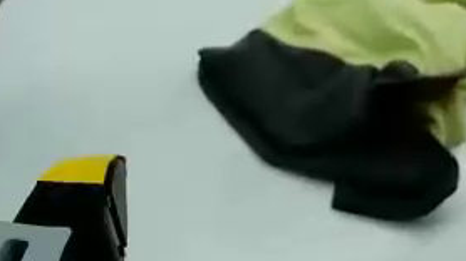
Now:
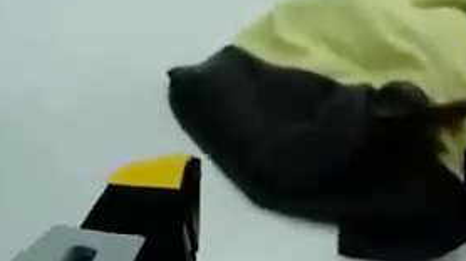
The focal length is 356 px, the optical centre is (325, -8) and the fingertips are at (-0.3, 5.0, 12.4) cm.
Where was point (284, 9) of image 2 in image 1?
[304, 0]
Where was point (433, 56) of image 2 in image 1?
[431, 42]
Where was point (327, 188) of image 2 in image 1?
[329, 151]
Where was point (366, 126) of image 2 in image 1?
[366, 100]
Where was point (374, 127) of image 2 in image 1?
[372, 98]
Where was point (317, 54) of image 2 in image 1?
[328, 37]
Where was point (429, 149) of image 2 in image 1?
[420, 121]
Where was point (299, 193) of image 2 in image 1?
[304, 154]
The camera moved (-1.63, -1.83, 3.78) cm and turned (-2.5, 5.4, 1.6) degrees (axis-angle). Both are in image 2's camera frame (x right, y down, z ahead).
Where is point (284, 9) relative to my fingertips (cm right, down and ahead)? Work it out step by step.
In image 1: (304, 0)
Lens distortion: small
Corrected for the turn = (304, 0) rotated by (2.5, -5.4, -1.6) degrees = (270, -14)
Parallax in y = -14 - 9 = -23 px
Pixels from centre = -14 - (-8) = -6 px
Depth = (focal length * move down - pixels from centre * move ahead) / parallax = (356 * (-1.83) - (-6) * 3.78) / (-23) = (-651.48 - (-22.68)) / (-23) = -628.8 / (-23) = 27.3 cm
Right of the camera = (x - centre x) * depth / focal length = (284 - 325) * 27.3 / 356 = -3.1 cm
Down from the camera = (y - centre y) * depth / focal length = (9 - (-8)) * 27.3 / 356 = 1.3 cm
From the fingertips = (right, down, depth) - fingertips = (-3.1, 1.3, 27.3) - (-0.3, 5.0, 12.4) = (-2.8, -3.7, 14.9) cm
If I closed now, would that point be between the fingertips? no
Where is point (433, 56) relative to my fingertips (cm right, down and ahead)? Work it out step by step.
In image 1: (431, 42)
Lens distortion: small
Corrected for the turn = (431, 42) rotated by (2.5, -5.4, -1.6) degrees = (396, 23)
Parallax in x = 396 - 433 = -37 px
Pixels from centre = 396 - 325 = 71 px
Depth = (focal length * move right - pixels from centre * move ahead) / parallax = (356 * (-1.63) - 71 * 3.78) / (-37) = (-580.28 - 268.38) / (-37) = -848.66 / (-37) = 22.9 cm
Right of the camera ≈ 7.2 cm
Down from the camera ≈ 4.3 cm
From the fingertips = (right, down, depth) - fingertips = (7.2, 4.3, 22.9) - (-0.3, 5.0, 12.4) = (7.5, -0.7, 10.5) cm
If I closed now, would that point be between the fingertips? no
